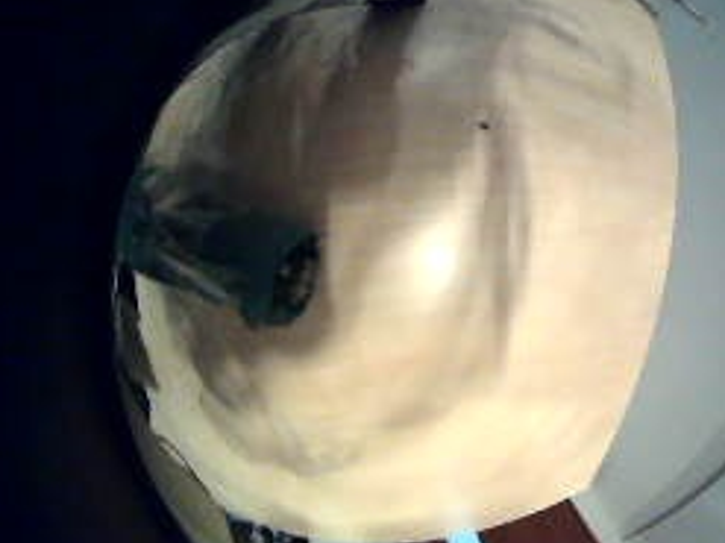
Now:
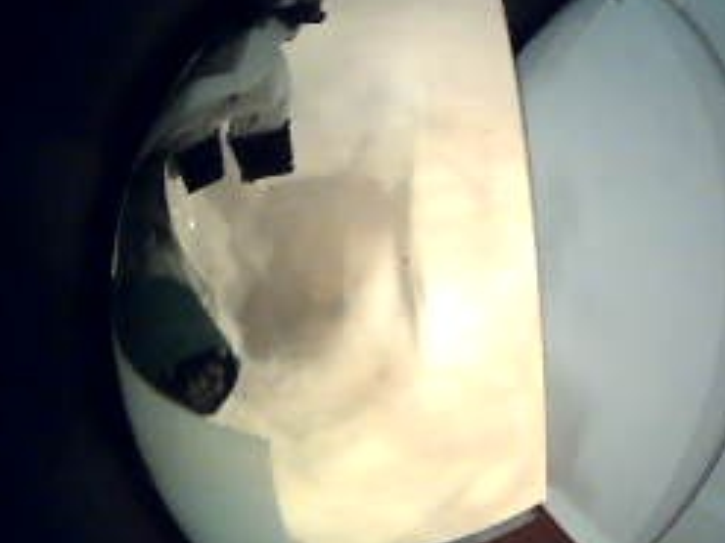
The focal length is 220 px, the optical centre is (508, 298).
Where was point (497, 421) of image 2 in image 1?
[579, 421]
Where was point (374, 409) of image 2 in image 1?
[394, 421]
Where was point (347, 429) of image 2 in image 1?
[350, 446]
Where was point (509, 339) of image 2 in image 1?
[632, 305]
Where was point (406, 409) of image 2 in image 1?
[453, 419]
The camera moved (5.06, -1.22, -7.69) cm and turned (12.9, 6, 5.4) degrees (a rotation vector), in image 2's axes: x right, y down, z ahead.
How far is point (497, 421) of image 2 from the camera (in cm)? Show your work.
In image 1: (579, 421)
Lens distortion: too large to triangulate
Depth by eye ≈ 18.5 cm
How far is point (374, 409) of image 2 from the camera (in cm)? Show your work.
In image 1: (394, 421)
Lens distortion: too large to triangulate
Depth by eye ≈ 13.3 cm
